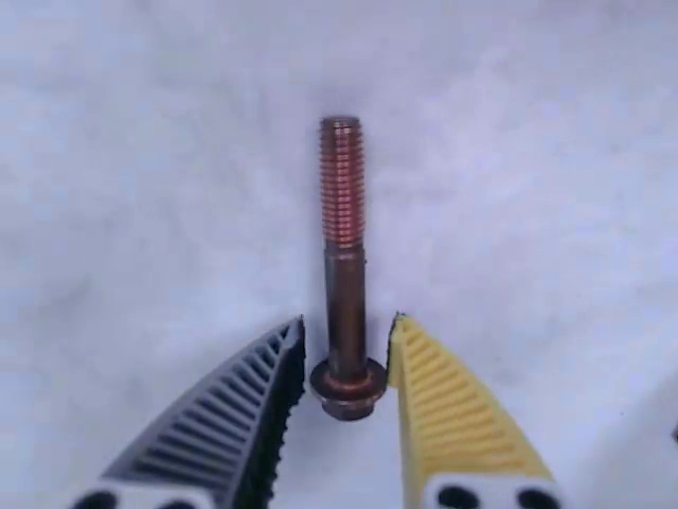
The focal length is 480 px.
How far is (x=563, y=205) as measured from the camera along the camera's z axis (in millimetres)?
125

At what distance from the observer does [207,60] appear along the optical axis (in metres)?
0.103

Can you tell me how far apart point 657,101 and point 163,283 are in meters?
0.130

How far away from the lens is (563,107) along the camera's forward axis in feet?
0.375

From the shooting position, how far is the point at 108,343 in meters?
0.128

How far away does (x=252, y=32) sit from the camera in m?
0.102

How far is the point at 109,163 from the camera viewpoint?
10.9 cm

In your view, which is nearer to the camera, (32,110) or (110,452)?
(32,110)

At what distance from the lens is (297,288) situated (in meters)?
0.127

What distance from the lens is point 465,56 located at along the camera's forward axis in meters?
0.107

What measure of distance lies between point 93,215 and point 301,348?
0.194ft

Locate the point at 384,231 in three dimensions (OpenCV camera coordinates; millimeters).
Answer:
(11, -6, 123)

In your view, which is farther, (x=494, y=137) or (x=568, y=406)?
(x=568, y=406)

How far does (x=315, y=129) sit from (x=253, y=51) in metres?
0.021

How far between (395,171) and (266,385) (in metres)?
0.058

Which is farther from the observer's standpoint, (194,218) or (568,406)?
(568,406)

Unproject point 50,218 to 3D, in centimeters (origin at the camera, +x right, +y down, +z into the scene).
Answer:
(-6.8, -0.9, 11.3)
